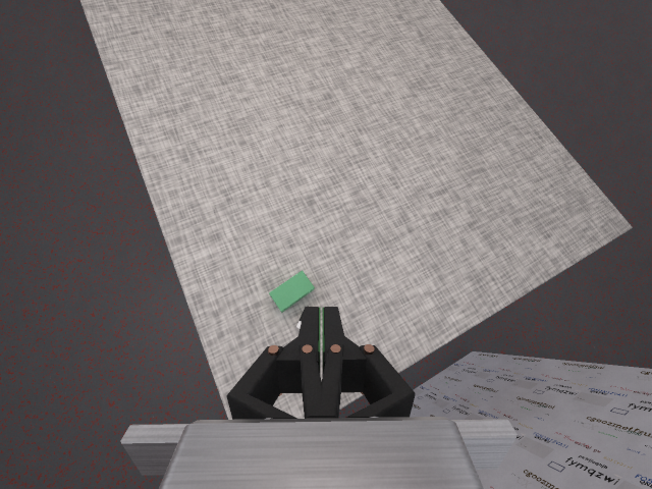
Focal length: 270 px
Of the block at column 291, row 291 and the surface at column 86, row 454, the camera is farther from the surface at column 86, row 454.
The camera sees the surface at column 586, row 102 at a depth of 192.6 cm.
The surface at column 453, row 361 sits 124.0 cm from the camera.
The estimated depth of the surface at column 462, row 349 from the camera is 126.1 cm.
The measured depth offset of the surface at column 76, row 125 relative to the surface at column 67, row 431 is 40.5 cm.
